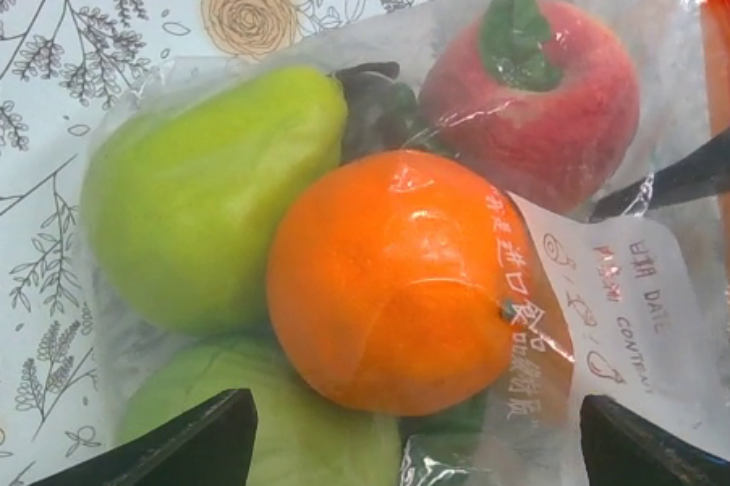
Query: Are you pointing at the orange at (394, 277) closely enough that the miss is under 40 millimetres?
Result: yes
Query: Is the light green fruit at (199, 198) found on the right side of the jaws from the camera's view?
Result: no
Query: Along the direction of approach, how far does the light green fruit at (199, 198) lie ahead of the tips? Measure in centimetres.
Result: 5.6 centimetres
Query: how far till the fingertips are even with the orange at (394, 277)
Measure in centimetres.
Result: 2.4 centimetres
